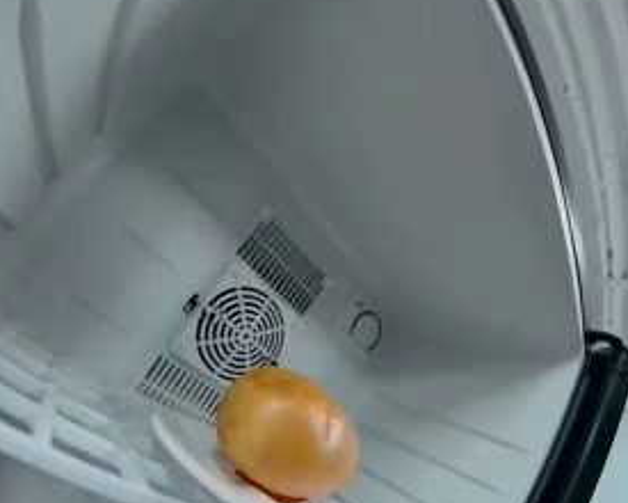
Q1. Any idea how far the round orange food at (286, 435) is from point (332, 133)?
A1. 8in

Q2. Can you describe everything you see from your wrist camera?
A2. I'm looking into a pale, box-like compartment that resembles the inside of a small fridge, with a round fan grille and slotted vents on the far surface. A smooth, rounded orange item is near the bottom of the view, next to a white curved piece. There is a white rack at the lower left and a black part along the right edge.

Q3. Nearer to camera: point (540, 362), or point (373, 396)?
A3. point (540, 362)

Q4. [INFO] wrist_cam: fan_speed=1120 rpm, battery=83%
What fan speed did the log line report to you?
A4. The log line reported a fan speed of 1120 rpm.

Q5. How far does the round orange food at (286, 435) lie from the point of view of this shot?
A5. 5in

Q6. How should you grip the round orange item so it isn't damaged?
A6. Gently, without squeezing hard.

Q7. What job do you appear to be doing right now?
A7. I seem to be placing a round orange item into a fridge-like compartment or taking it out.

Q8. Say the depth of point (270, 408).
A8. 6in

